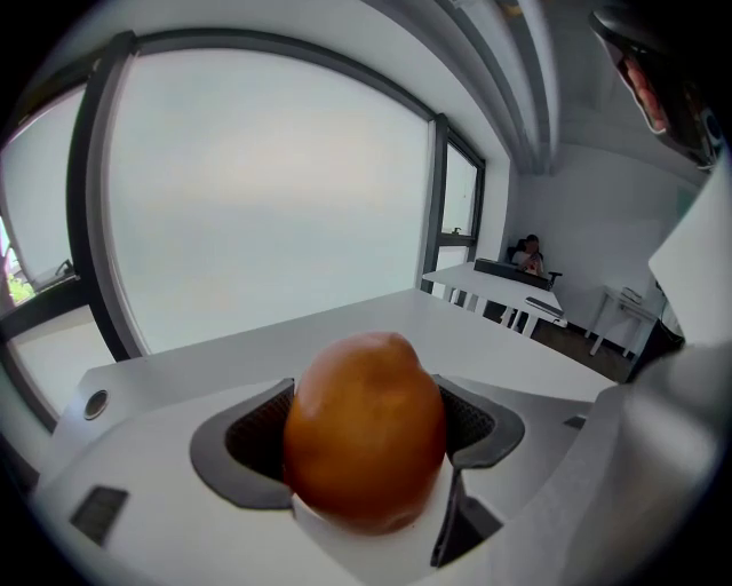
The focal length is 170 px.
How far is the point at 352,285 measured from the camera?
91.6cm

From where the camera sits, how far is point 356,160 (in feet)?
2.218

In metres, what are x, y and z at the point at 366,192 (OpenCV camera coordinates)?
(0.004, -0.497, 0.774)

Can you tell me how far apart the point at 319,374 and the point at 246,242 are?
647mm

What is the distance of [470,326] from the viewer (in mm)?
378

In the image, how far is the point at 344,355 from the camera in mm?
79

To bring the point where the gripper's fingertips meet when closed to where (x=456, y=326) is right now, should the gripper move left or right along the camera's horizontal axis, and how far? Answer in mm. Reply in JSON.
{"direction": "right", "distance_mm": 210}

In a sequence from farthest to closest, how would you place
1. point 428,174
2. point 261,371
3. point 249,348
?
point 428,174 > point 249,348 > point 261,371

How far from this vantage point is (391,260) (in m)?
1.040

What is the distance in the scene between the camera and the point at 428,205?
1.065 metres

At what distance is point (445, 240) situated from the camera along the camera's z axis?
121.5 cm

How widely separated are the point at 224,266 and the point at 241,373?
0.463 m

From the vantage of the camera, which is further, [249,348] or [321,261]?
[321,261]

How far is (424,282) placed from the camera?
1297 millimetres

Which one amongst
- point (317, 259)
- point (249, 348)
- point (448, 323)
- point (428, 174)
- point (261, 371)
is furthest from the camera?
point (428, 174)

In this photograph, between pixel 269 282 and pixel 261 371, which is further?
pixel 269 282

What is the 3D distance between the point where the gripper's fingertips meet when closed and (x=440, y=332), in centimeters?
29.9

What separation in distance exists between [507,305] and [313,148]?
3.111 ft

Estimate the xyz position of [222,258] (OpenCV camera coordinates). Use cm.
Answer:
(-49.7, -12.6, 49.2)

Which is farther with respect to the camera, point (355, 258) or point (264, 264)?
point (355, 258)

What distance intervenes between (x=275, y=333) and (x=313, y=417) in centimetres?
32.1

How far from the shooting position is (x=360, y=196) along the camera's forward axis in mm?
760

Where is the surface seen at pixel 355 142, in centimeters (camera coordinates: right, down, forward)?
(-4.9, -69.4, 63.8)

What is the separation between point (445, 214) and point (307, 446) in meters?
1.465

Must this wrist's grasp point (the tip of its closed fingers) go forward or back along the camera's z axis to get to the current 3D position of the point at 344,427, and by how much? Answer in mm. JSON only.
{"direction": "back", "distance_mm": 53}

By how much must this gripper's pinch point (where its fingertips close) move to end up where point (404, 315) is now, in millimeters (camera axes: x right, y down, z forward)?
(89, 0, 317)

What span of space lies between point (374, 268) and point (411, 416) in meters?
0.936
